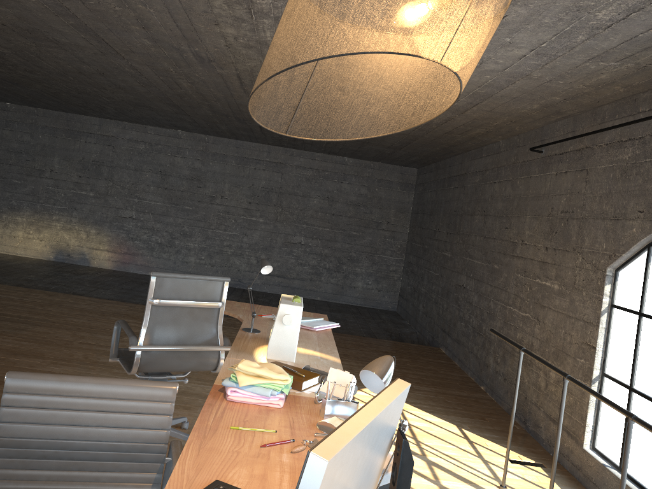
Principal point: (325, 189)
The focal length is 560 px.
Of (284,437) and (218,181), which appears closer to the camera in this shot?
(284,437)

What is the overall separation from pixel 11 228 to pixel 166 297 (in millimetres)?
8213

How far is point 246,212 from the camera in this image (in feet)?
32.8

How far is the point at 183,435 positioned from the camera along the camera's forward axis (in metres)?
3.15

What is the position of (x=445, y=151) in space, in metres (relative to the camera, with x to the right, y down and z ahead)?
(1.58, -0.51, 7.46)

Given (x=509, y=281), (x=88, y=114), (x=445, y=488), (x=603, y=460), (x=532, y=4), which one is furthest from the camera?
(x=88, y=114)

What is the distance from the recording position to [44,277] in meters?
8.15

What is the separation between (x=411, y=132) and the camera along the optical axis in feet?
21.1

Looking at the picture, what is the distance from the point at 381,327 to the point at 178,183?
4.37 meters

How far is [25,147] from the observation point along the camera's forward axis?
9828 millimetres

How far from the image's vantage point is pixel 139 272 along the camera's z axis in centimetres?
985

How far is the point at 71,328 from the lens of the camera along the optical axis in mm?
5365

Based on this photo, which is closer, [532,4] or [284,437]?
[284,437]

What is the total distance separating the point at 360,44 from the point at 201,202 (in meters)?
9.36

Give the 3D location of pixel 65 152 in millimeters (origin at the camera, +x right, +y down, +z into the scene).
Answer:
(-4575, -656, 9862)

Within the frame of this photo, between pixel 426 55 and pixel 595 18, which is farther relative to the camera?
pixel 595 18

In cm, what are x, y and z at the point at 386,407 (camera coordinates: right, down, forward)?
(11, 39, 101)

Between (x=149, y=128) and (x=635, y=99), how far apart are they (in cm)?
816

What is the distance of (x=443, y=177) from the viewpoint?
8242 millimetres

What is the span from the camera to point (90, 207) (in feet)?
32.3

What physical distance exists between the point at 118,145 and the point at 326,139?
30.8ft

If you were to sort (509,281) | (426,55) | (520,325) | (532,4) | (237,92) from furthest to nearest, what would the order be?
(237,92), (509,281), (520,325), (532,4), (426,55)

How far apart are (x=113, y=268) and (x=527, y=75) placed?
829 centimetres
